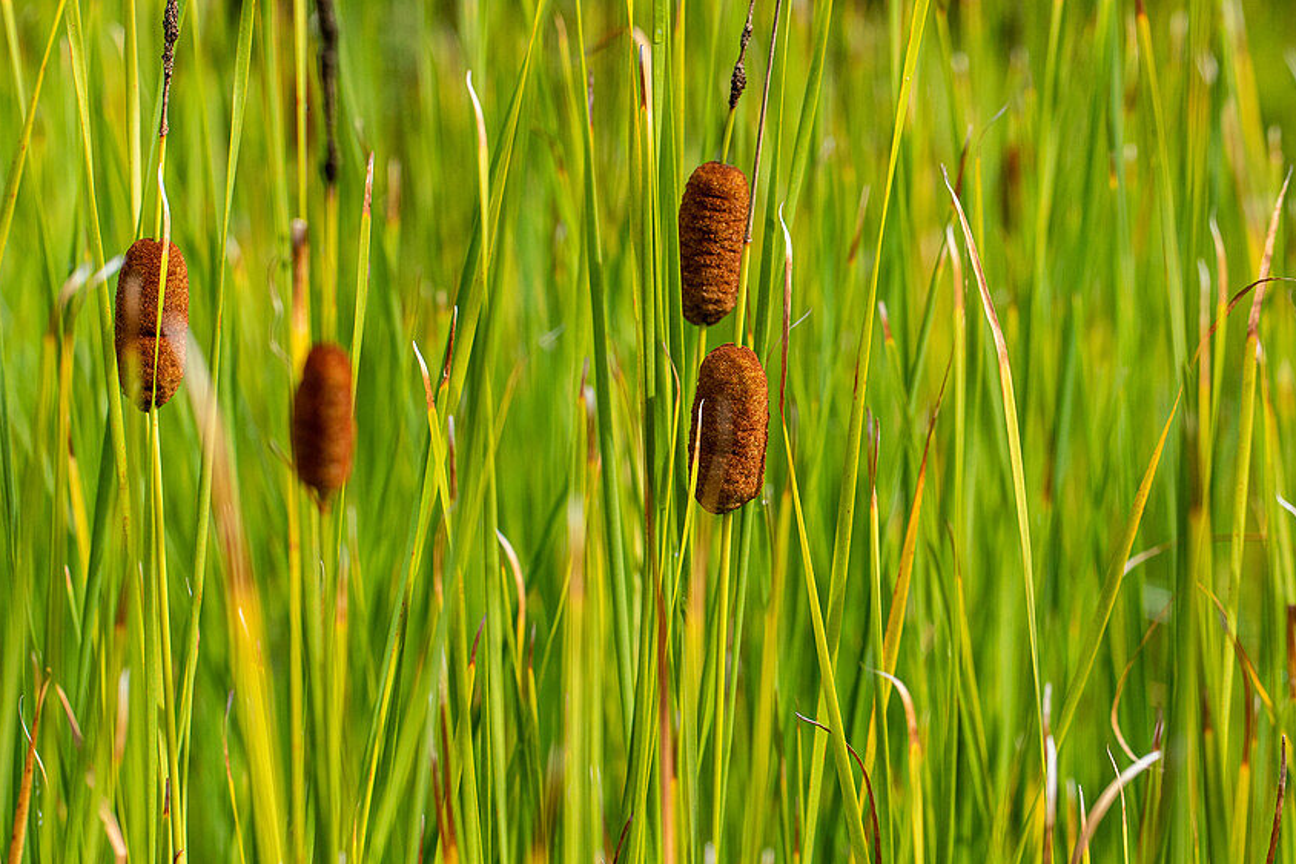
Relative to the camera, the bent blade of grass located at (1014, 453) sits at a depth of 45.1 cm.
The camera is separated from the spot at pixel (667, 755) by 46.1 cm.
The camera is separated from the spot at pixel (169, 347) by 41.6 cm.
A straight line from the spot at pixel (169, 347) to the bent blade of grass located at (1014, 453) would be 22.3 cm long.
